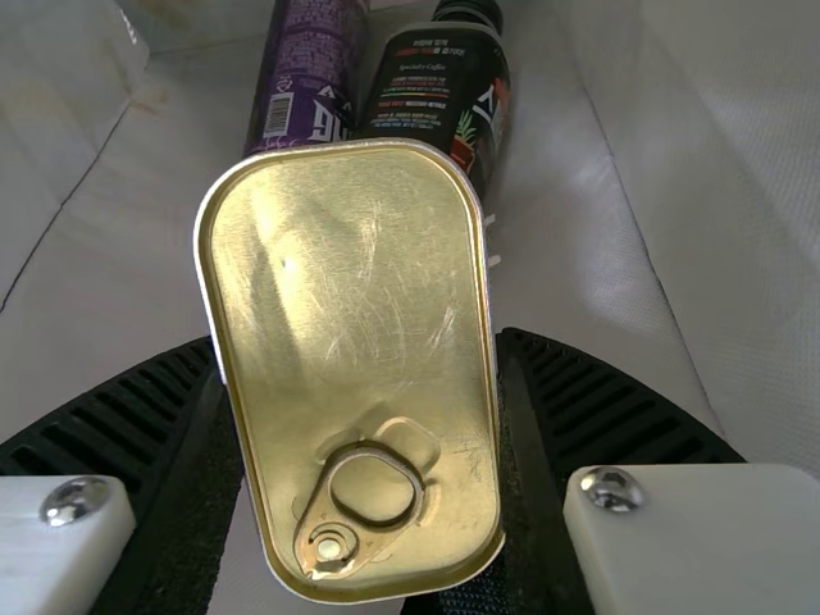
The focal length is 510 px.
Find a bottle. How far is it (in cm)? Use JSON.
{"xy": [440, 92], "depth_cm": 22.9}
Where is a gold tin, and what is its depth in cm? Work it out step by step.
Pixel: (340, 253)
Edges: (229, 387), (492, 354)
Span in pixels = sqrt((492 - 229)^2 + (387 - 354)^2) = 265 px
Physical span: about 5.3 cm
Distance = focal length * physical span / span in pixels = 510 * 5.3 / 265 = 10.2 cm
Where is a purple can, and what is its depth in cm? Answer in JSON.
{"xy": [314, 48], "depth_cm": 25.1}
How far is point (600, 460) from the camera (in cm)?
7.5
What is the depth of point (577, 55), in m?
0.303
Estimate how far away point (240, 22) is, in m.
0.331
